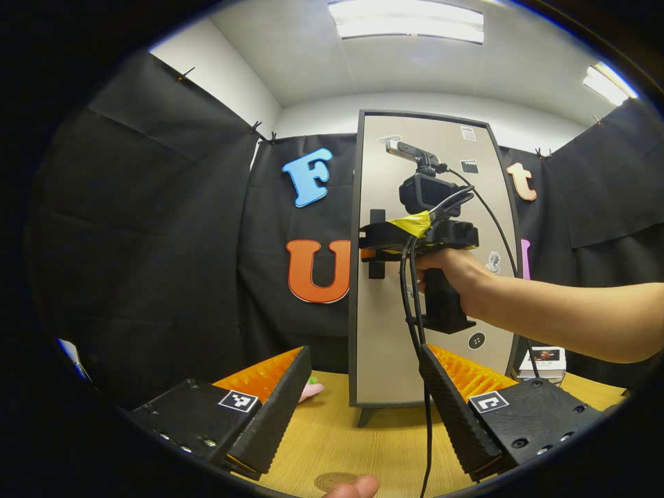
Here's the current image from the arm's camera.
distance camera to pixel 456,268 = 0.22 metres
pixel 471,291 range from camera = 0.20 metres
distance between pixel 261,351 and pixel 272,104 = 1.94 metres
less depth (pixel 339,162 vs pixel 421,117) = Pixel 421,117
pixel 261,351 z distance from camera = 0.90 metres
lens-to-pixel 514,210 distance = 0.38 metres
point-to-point distance pixel 456,268–pixel 471,291 = 0.04 metres
pixel 272,104 range from camera = 1.41 metres
